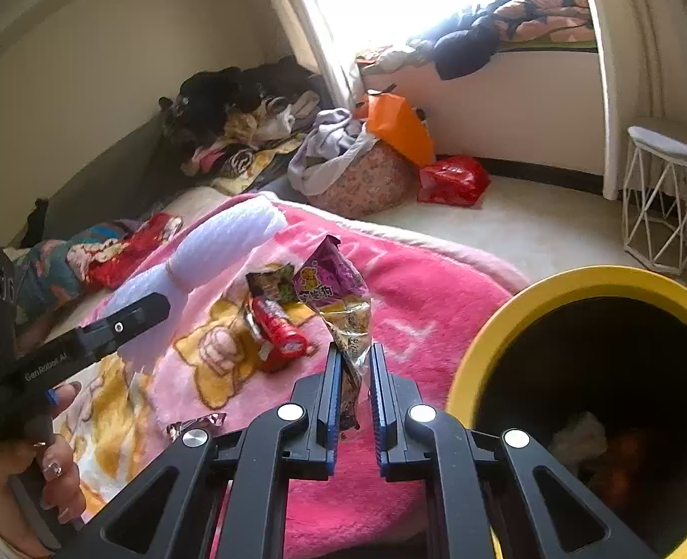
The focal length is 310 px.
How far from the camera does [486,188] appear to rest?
136.2 centimetres

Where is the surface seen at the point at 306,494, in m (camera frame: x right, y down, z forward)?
(-0.031, 0.166, 0.196)

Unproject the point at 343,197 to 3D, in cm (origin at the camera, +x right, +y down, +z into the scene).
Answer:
(0.0, -40.4, 149.0)

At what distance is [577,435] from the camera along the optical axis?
23.8 cm

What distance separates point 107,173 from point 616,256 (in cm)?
287.3

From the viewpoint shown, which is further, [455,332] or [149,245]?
[149,245]

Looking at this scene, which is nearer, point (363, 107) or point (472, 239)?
point (472, 239)

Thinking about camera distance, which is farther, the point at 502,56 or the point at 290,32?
the point at 290,32

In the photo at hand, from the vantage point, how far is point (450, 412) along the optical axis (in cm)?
17.2

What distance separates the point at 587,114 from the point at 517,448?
139.4 centimetres

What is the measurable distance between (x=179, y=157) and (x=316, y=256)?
6.879 feet

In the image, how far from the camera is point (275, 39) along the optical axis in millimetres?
1803

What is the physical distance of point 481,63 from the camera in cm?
99.5

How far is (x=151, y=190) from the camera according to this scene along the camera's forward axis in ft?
5.952

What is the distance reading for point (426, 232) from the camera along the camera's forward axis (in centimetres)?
127.6

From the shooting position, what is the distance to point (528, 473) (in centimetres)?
5.1

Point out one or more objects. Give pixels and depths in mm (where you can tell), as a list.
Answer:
- white wire stool [668,194]
- purple snack wrapper [330,279]: 130 mm
- red bag [453,181]: 1319 mm
- orange bag [398,129]: 1335 mm

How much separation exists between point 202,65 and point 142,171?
989mm
